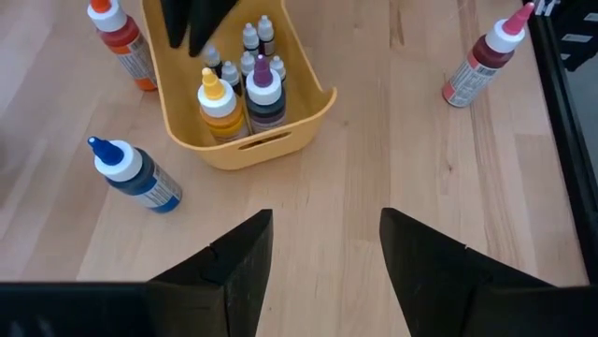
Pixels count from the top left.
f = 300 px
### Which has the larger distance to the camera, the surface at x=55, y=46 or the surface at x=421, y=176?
surface at x=55, y=46

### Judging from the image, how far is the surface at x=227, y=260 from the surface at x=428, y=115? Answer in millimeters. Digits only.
330

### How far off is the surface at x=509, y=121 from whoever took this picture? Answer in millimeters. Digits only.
344

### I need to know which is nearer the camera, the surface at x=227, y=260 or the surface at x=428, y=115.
surface at x=227, y=260

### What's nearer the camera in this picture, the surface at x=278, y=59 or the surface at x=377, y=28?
surface at x=278, y=59

